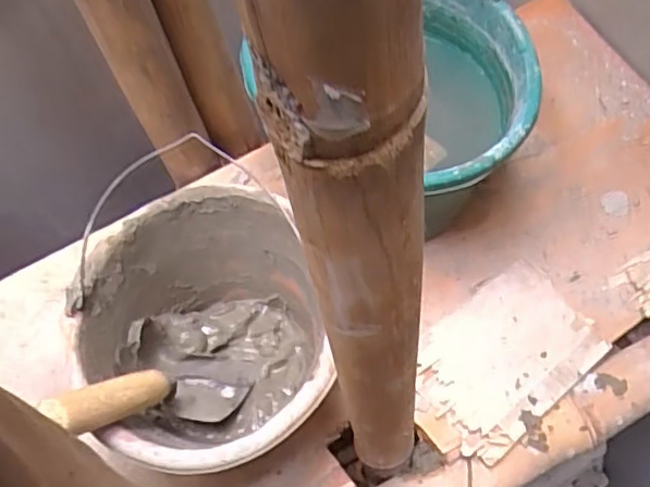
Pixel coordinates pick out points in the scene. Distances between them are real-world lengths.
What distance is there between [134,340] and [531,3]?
70.9 centimetres

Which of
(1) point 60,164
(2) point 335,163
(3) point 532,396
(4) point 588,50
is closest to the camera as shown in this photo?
(2) point 335,163

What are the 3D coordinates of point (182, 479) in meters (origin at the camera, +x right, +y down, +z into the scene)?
(-0.140, 0.234, 0.656)

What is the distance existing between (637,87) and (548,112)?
0.15 metres

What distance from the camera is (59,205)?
104.4cm

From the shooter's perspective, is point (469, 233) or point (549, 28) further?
point (549, 28)

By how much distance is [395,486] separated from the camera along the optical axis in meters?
0.65

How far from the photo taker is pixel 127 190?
3.193 ft

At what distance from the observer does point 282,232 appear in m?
0.64

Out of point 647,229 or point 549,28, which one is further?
point 549,28

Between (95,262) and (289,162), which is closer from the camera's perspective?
(289,162)

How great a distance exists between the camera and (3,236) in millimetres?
1084

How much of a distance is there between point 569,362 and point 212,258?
0.40 metres

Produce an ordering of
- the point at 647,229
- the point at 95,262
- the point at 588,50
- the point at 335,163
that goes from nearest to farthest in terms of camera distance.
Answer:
the point at 335,163 < the point at 95,262 < the point at 647,229 < the point at 588,50

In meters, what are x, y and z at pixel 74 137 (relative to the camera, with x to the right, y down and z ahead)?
(-0.351, -0.150, 0.949)

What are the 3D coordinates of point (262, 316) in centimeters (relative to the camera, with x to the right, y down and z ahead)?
(-6.7, 8.1, 72.1)

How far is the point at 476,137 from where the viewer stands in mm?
763

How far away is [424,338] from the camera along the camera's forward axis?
2.314 feet

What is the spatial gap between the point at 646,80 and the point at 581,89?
0.10 meters

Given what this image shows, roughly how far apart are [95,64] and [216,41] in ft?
0.72

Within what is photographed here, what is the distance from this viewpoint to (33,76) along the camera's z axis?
2.887 feet

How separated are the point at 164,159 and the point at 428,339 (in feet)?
1.27

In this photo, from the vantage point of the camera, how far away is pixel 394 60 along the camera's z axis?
181 mm
